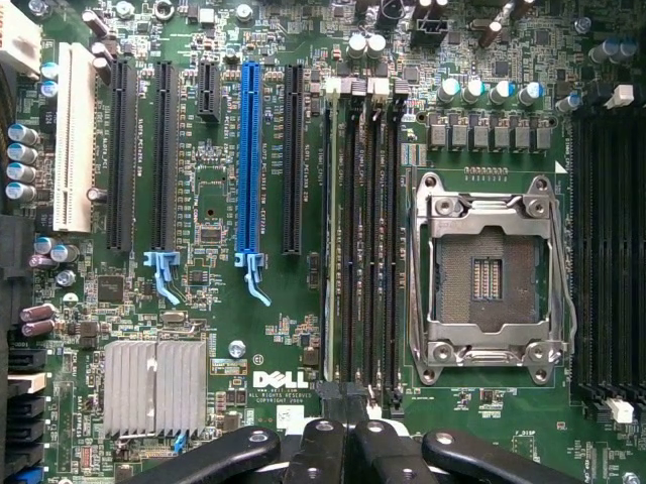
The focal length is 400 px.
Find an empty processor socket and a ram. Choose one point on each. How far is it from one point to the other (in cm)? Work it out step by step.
Empty processor socket: pixel (490, 271), depth ~ 19.6 cm
Ram: pixel (330, 253), depth ~ 19.1 cm
Gap across the image ~ 7.9 cm
Depth gap = 19.6 - 19.1 = 0.5 cm
Total distance = sqrt(gap across the image**2 + depth gap**2) = sqrt(7.9**2 + 0.5**2) = 7.9 cm
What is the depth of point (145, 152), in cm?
19.4
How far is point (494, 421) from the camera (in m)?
0.196
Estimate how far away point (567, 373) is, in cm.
19.8
